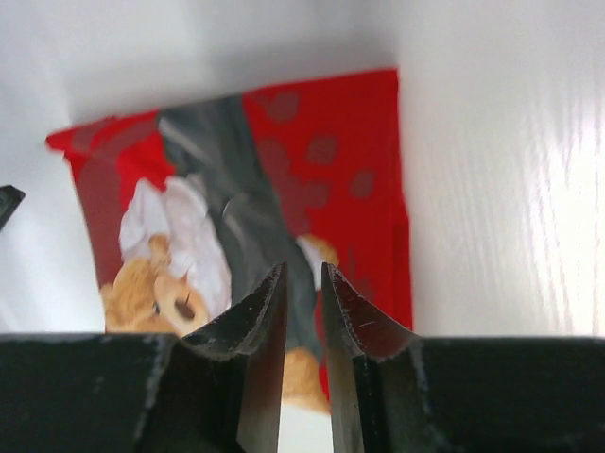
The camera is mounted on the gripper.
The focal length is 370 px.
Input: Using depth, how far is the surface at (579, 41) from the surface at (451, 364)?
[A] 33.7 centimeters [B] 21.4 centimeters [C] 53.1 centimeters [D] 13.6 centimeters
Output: B
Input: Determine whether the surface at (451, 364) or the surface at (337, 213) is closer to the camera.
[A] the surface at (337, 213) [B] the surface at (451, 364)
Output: B
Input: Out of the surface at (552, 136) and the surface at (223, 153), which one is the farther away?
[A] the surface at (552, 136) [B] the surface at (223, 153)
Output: B
